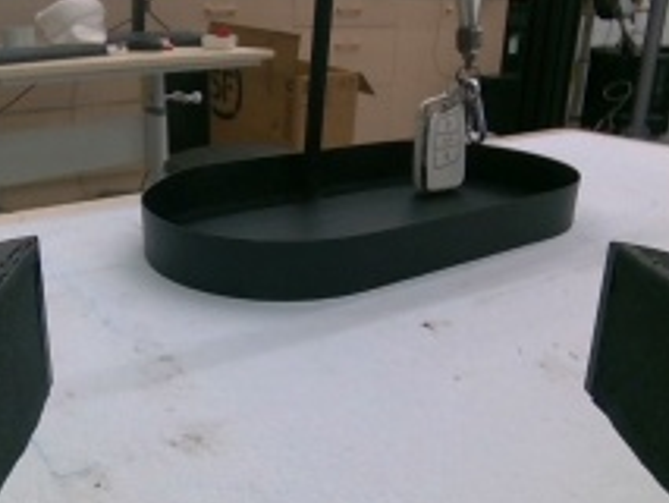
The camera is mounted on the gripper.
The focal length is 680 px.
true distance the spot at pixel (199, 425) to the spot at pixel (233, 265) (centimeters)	11.4
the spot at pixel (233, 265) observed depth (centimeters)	34.0
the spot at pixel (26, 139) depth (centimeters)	181.1
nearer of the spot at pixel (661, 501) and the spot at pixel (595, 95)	spot at pixel (661, 501)
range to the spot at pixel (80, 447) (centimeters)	22.2
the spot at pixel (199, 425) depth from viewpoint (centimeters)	24.1
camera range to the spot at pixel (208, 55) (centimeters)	172.7
